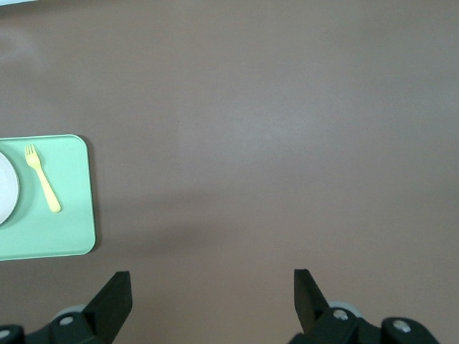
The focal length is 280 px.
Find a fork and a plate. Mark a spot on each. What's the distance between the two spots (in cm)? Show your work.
Fork: at (32, 159), depth ≈ 59.5 cm
Plate: at (8, 177), depth ≈ 59.8 cm
Difference across the image ≈ 6.6 cm
Depth difference = 59.8 - 59.5 = 0.3 cm
Straight-line distance = √(difference across the image² + depth difference²) = √(6.6² + 0.3²) = 6.6 cm
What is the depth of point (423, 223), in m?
0.641
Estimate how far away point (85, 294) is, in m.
0.624
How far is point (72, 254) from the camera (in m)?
0.613
